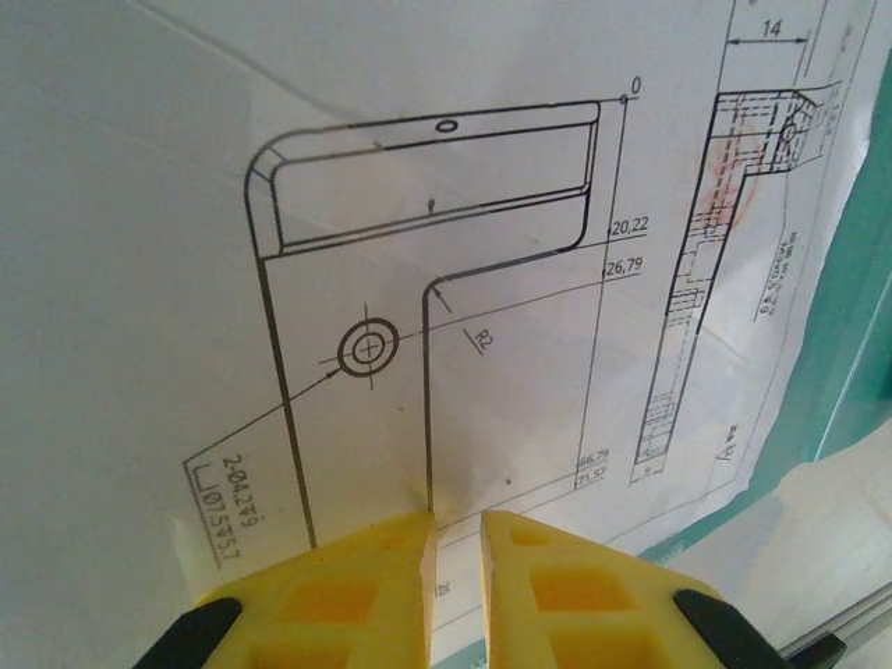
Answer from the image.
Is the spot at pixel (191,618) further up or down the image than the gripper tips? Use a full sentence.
The spot at pixel (191,618) is further down in the image.
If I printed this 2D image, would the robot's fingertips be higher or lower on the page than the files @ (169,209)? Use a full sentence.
The robot's fingertips are lower in the 2D image.
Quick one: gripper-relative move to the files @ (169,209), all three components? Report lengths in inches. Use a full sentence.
For the jaws to reach the files @ (169,209), they need to travel 1.2 in to the left, 2.3 in up and 0.6 in back.
